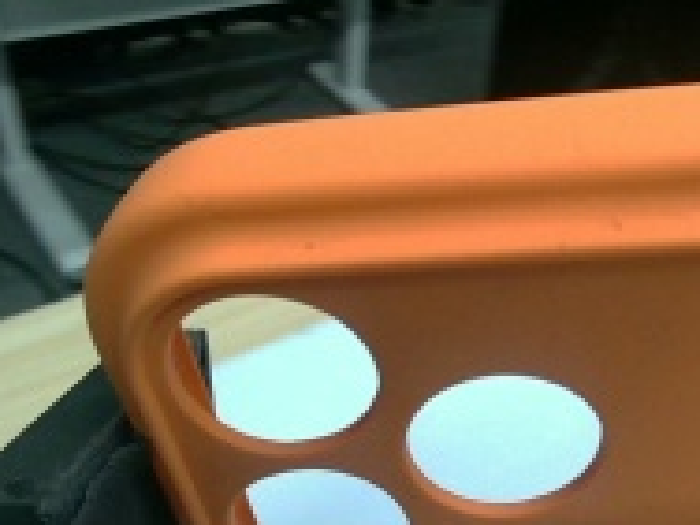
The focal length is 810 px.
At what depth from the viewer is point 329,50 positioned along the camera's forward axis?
222.5 cm

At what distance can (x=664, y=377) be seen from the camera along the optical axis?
6.0cm

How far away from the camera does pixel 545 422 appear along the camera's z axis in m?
0.356

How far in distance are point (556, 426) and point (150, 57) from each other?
194.0 centimetres

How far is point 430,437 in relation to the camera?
348 millimetres

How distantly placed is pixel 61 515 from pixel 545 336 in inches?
1.58

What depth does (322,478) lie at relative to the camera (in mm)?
329

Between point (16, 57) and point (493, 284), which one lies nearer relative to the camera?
point (493, 284)

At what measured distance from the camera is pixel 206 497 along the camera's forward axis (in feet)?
0.250

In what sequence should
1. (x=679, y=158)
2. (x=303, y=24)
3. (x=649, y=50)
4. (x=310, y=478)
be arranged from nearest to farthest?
1. (x=679, y=158)
2. (x=310, y=478)
3. (x=649, y=50)
4. (x=303, y=24)

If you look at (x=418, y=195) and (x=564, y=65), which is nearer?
(x=418, y=195)

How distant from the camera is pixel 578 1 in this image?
1.614 m

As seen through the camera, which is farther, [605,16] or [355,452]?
[605,16]

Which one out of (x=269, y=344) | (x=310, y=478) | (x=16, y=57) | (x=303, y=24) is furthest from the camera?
(x=303, y=24)

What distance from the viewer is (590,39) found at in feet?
5.428

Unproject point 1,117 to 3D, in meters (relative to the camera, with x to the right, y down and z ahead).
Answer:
(-0.625, -0.260, 1.594)

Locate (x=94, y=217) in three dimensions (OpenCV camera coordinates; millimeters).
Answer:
(-474, -80, 1618)

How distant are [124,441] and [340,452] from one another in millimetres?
20

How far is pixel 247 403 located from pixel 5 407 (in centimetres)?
11.2

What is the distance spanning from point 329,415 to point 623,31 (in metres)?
1.501

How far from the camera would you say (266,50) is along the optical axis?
2.196m

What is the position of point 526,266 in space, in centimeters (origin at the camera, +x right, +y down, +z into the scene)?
(1.2, 0.0, 5.5)
